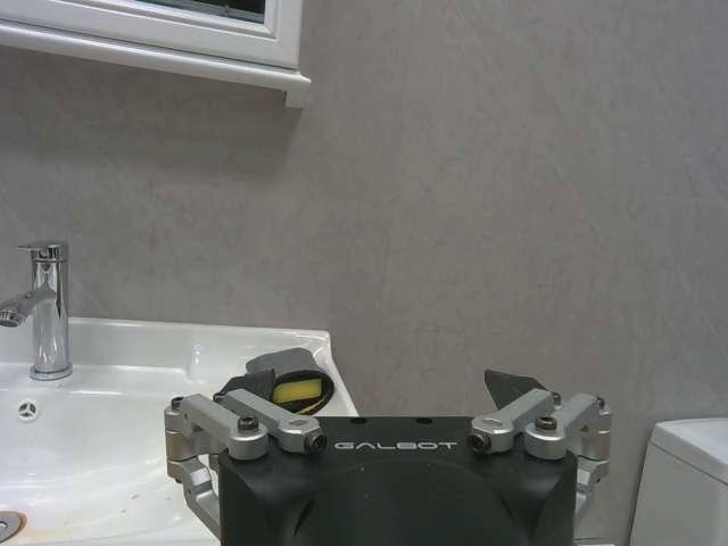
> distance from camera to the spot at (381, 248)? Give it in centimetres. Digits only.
77.6
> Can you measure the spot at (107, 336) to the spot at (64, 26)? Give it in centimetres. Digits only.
42.5
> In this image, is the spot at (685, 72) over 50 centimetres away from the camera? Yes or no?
Yes.
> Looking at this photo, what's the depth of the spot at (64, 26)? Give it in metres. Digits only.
0.547
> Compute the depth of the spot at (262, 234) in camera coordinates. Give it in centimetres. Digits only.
73.3
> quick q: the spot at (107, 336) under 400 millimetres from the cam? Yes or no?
No.
